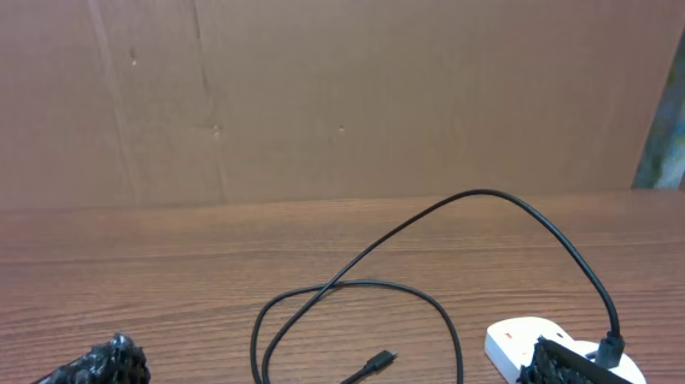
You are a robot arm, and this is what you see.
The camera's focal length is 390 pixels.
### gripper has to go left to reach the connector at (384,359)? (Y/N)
N

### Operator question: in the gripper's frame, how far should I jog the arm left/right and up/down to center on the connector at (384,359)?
right by 0.034 m, down by 0.172 m

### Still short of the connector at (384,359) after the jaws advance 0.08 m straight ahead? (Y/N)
Y

